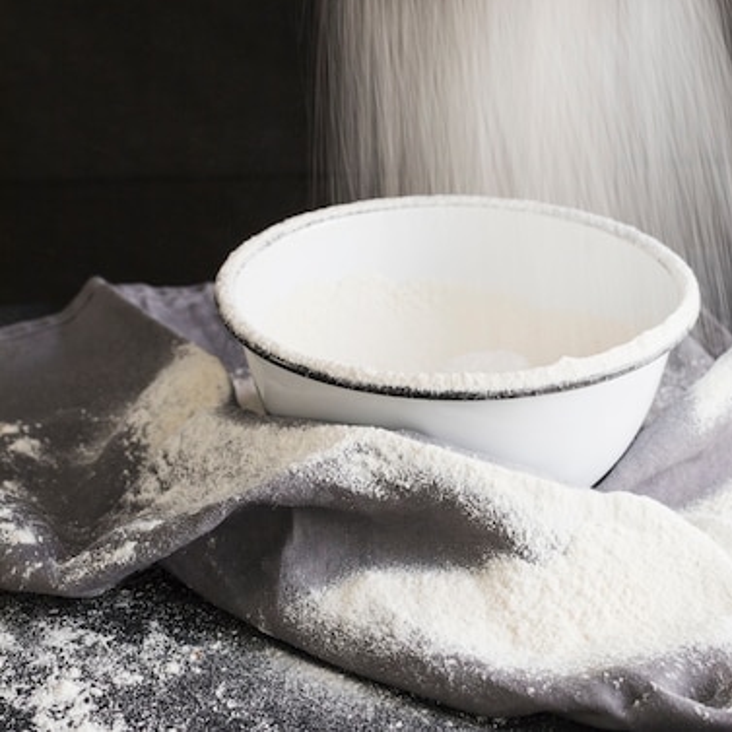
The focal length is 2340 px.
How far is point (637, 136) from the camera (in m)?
1.179
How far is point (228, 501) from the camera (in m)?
0.850
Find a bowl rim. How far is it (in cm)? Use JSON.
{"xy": [459, 381], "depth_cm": 85.1}
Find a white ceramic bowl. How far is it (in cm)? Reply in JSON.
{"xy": [465, 325], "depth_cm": 102.0}
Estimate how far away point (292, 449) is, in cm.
87.6
